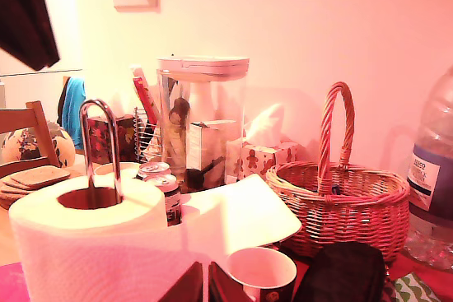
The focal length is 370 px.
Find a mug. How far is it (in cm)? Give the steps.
Position in the image: (265, 271)
Edge pixels: (236, 251), (291, 295)
Size in pixels = sqrt((291 - 236)**2 + (295 - 251)**2) = 70 px
Actual size ~ 8.1 cm
Distance from the camera = focal length * actual size / size in pixels = 370 * 8.1 / 70 = 42.8 cm
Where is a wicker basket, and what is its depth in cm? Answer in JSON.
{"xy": [366, 210], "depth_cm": 50.9}
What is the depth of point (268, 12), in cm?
71.8
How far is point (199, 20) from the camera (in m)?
0.805
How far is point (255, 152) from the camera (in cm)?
72.2
